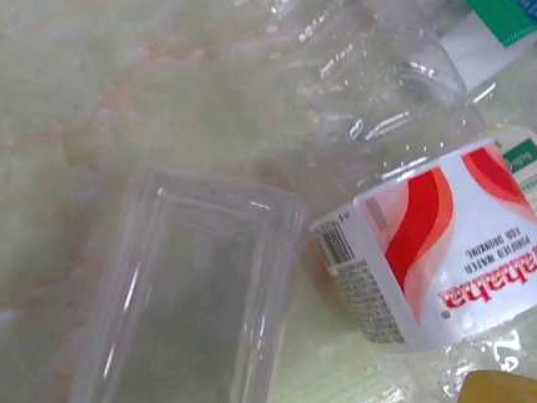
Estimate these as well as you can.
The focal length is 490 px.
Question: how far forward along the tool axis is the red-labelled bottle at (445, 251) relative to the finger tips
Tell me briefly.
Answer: 0.05m.

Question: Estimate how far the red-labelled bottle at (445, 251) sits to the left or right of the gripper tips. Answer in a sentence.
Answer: My estimate is 0.06m to the right.

